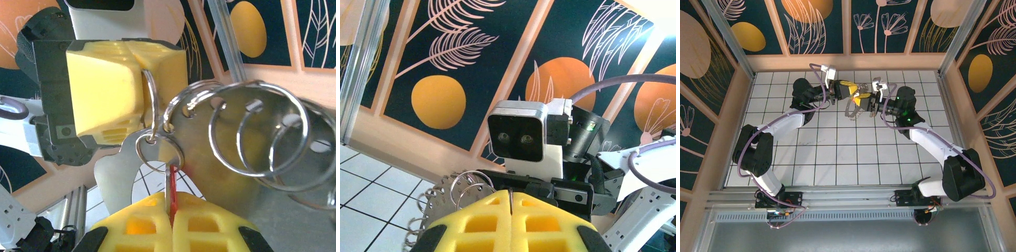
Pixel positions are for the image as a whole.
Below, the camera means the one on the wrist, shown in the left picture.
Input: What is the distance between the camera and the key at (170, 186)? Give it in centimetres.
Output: 7.9 cm
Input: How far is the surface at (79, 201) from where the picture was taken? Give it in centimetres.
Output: 68.2 cm
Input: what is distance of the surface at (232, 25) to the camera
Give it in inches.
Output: 28.4 in
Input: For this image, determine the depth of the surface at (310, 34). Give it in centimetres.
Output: 49.1 cm
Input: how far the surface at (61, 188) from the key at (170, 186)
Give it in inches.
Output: 31.2 in
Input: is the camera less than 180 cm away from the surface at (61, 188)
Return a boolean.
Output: true
